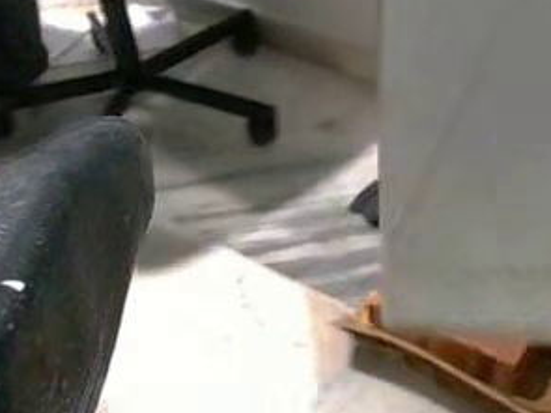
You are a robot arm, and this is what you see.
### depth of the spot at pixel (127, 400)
The spot at pixel (127, 400) sits 101.8cm from the camera.

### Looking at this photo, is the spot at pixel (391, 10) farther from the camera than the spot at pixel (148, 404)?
no

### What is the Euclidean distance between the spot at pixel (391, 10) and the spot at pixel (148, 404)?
In the real scene, the spot at pixel (391, 10) and the spot at pixel (148, 404) are separated by 65.8cm, point to point.

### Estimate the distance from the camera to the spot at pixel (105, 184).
Seen from the camera, the spot at pixel (105, 184) lies at a depth of 8.2cm.

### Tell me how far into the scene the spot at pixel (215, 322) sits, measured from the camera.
From where the picture was taken, the spot at pixel (215, 322) is about 109.4cm away.

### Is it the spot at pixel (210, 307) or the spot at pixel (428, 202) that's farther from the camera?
As for the spot at pixel (210, 307) and the spot at pixel (428, 202), the farther away is the spot at pixel (210, 307).

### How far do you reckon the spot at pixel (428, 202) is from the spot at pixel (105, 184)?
From the spot at pixel (428, 202) to the spot at pixel (105, 184) it is 61.1cm.

